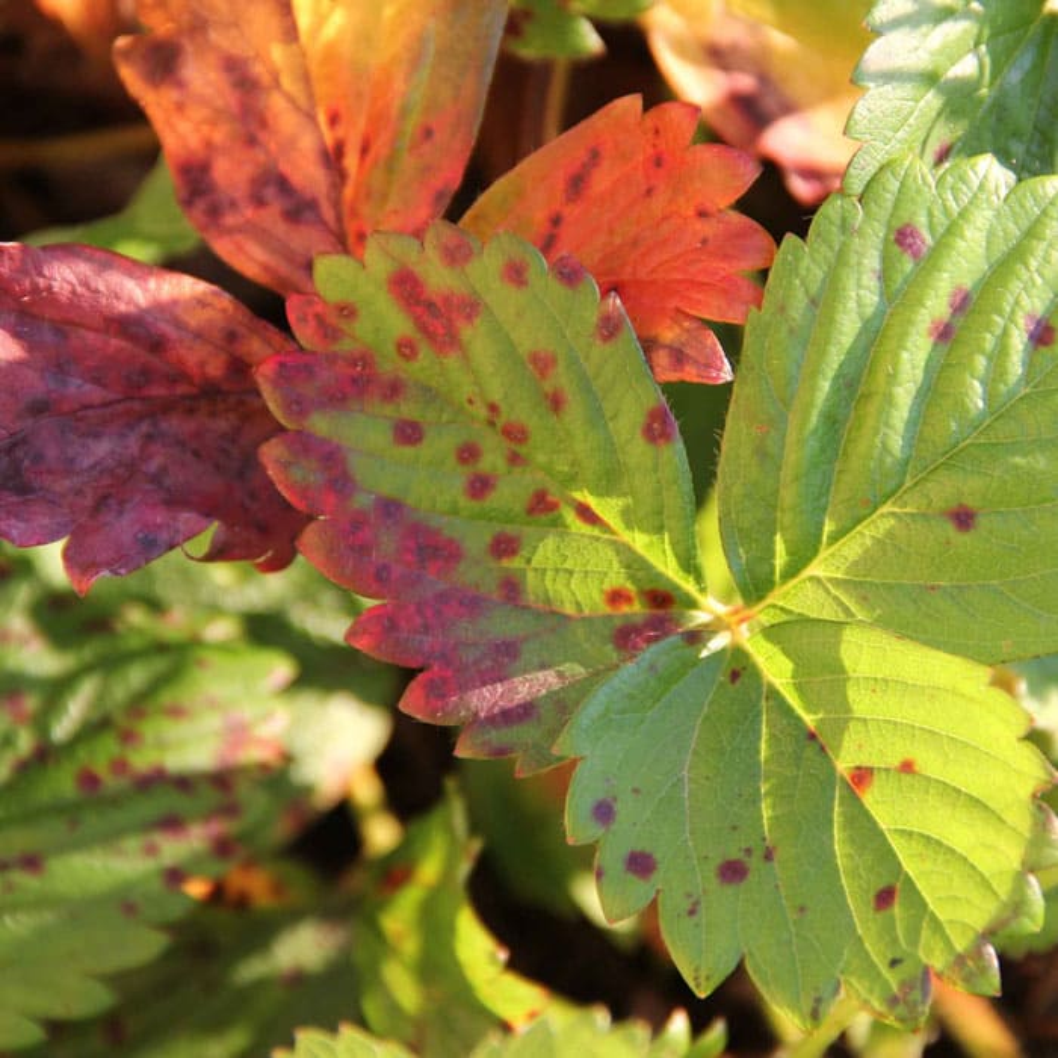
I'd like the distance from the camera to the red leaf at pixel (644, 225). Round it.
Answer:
10 inches
